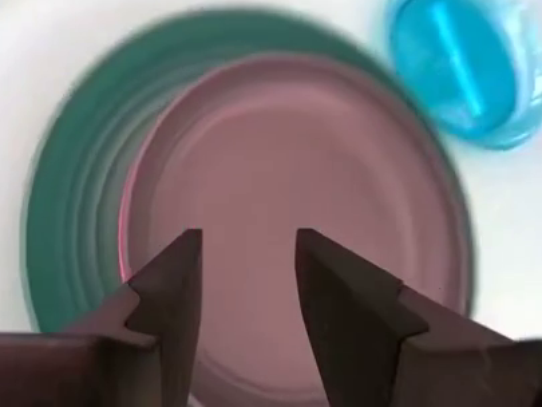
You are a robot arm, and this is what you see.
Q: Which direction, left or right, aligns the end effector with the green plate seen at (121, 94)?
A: Left
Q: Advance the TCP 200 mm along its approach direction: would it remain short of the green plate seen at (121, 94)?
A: No
